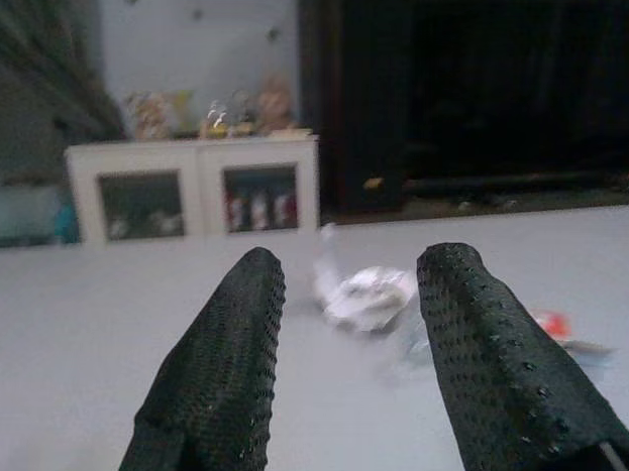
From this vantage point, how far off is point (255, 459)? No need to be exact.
7 centimeters.
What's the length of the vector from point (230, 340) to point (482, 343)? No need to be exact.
4 centimeters.
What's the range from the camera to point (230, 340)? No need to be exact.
7 centimeters.
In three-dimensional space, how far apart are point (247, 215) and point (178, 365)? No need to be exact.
128 centimeters.
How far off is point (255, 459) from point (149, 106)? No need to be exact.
146 centimeters.
